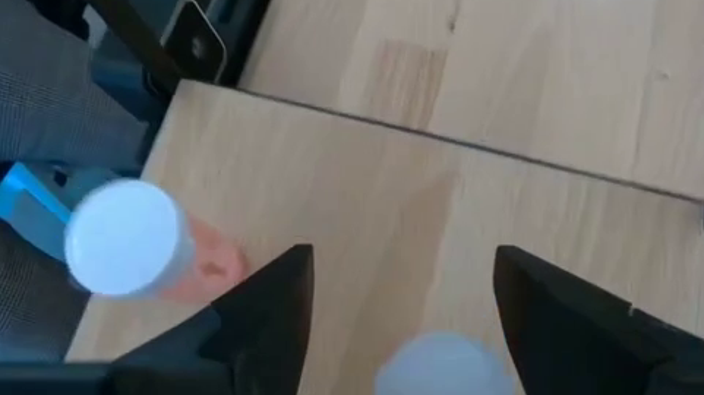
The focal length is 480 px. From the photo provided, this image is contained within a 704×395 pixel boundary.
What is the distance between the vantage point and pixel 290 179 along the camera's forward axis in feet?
0.565

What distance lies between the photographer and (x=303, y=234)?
16.6 centimetres

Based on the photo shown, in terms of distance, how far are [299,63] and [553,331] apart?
191 mm

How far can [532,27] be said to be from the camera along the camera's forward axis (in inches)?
9.20

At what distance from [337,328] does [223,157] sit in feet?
0.243

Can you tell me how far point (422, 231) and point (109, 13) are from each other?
0.119 m

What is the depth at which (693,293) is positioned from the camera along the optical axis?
5.96 inches

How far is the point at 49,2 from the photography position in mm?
563

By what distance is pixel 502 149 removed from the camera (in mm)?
217

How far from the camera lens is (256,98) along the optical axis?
182 mm

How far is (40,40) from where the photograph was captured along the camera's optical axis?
19.26 inches

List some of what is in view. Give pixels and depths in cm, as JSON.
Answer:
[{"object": "shelf", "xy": [334, 180], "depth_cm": 17.1}, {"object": "white-capped bottle", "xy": [444, 388], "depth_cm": 9.0}]

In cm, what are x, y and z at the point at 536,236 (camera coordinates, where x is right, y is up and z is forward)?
(6.3, -1.3, 16.0)

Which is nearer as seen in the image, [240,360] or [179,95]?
[240,360]

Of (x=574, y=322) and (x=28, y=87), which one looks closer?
(x=574, y=322)

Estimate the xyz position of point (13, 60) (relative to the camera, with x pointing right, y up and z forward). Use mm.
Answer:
(-330, 134, 469)

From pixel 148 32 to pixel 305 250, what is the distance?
10.3 centimetres

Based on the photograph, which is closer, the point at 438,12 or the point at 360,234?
the point at 360,234
